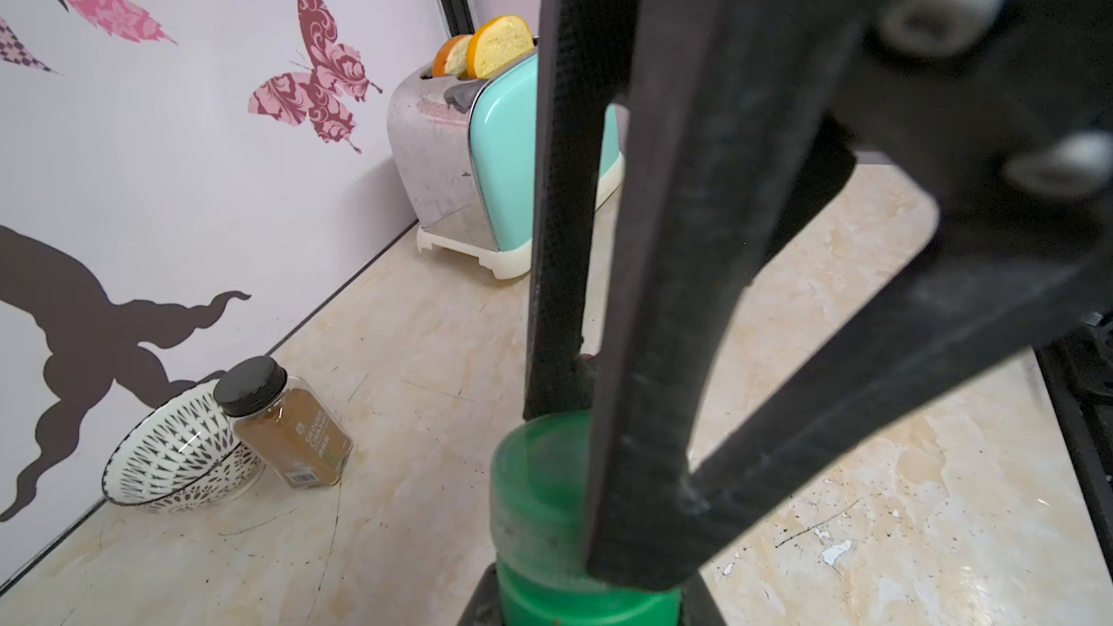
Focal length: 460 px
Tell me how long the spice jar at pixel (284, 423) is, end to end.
It comes to about 4.4in.
